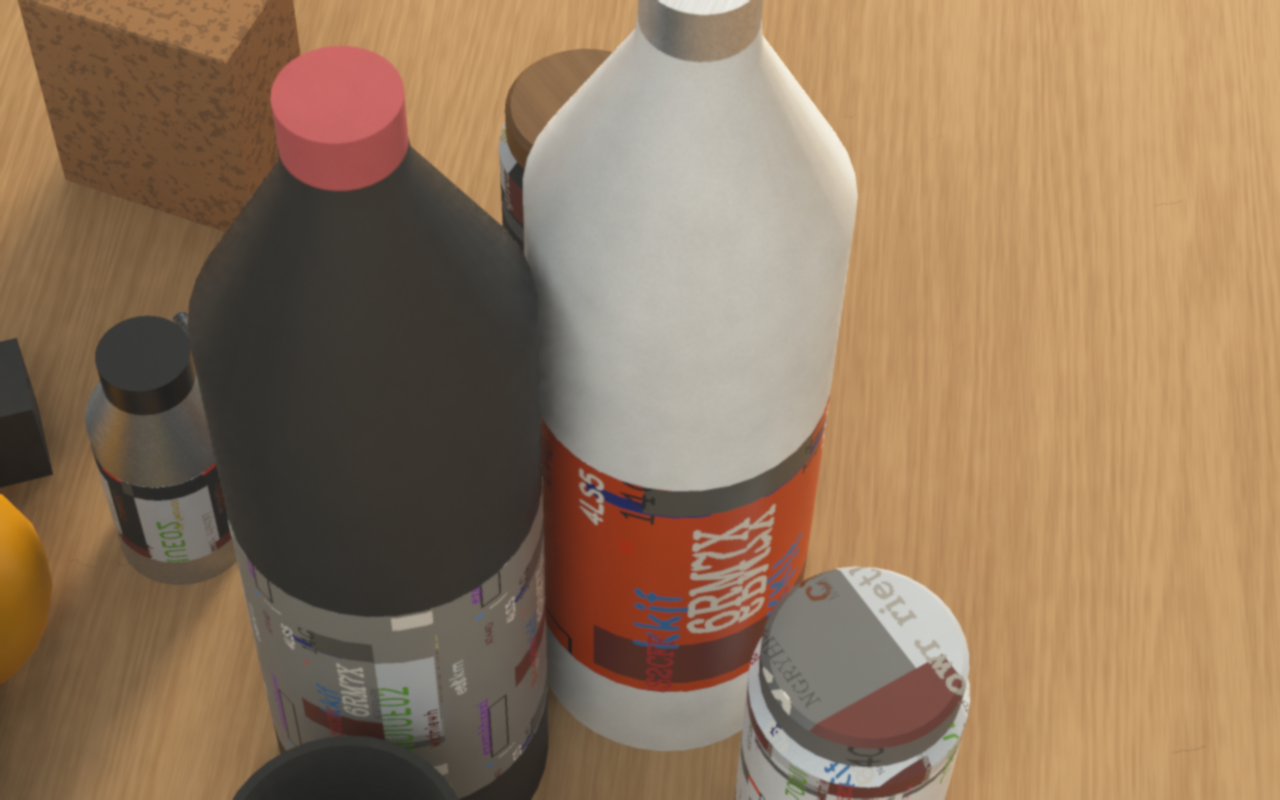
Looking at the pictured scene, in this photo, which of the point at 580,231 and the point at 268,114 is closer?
the point at 580,231

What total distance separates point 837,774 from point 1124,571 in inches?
8.35

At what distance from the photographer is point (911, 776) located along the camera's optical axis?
26.05 inches

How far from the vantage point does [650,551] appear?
27.14 inches

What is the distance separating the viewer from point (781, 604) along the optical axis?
2.202 ft

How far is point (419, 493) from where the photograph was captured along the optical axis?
0.593m

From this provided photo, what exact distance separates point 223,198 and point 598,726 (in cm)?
25.7

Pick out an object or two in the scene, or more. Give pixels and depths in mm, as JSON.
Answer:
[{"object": "bottle", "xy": [157, 454], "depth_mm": 762}]

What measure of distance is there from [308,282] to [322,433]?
0.128 ft

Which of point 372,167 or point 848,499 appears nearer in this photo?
point 372,167

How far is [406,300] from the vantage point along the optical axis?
560mm

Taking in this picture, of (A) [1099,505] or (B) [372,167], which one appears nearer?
(B) [372,167]

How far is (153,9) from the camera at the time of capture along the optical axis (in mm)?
846

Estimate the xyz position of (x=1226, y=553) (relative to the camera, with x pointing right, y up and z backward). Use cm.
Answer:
(20.6, -5.4, -83.8)

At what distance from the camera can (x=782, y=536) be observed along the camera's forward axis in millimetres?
706

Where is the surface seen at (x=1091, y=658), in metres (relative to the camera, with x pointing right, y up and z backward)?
(0.154, -0.088, -0.812)

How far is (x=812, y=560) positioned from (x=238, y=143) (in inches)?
10.11

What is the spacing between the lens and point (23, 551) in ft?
2.511
